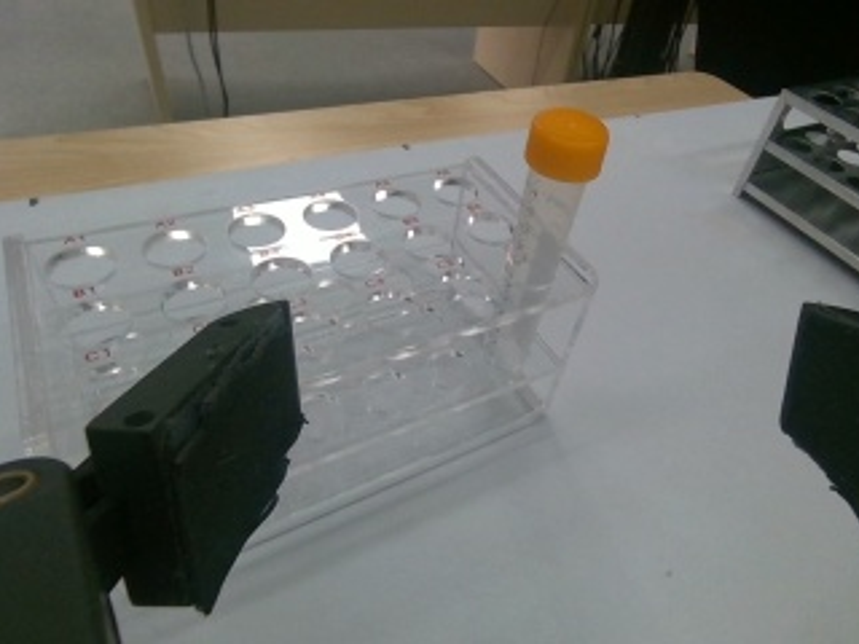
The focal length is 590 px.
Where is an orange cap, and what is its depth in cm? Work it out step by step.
Position in the image: (565, 151)
Edge pixels: (529, 135), (604, 154)
Apparent size = sqrt((604 - 529)^2 + (154 - 135)^2) = 77 px
Physical size: about 2.0 cm
Distance = focal length * physical size / apparent size = 590 * 2.0 / 77 = 15.3 cm
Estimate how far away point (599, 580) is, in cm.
19.1
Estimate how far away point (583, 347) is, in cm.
26.7
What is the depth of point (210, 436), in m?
0.069
